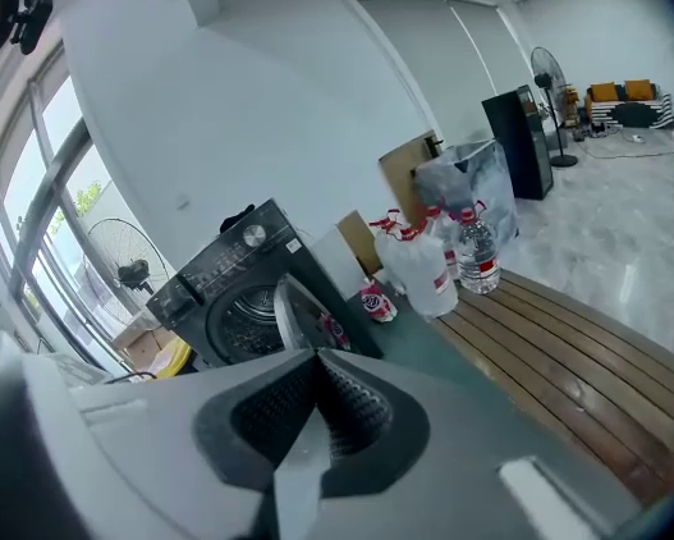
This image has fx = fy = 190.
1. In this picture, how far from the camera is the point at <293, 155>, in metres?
The point at <293, 155> sits about 1.154 metres away.
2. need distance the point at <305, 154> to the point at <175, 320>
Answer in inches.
They're about 47.9 inches apart.
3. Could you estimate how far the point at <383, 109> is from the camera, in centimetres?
About 119.4 centimetres from the camera.
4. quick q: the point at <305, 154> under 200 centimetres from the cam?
Yes
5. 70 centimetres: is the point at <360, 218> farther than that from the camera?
Yes
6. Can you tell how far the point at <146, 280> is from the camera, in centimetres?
Roughly 97.8 centimetres.
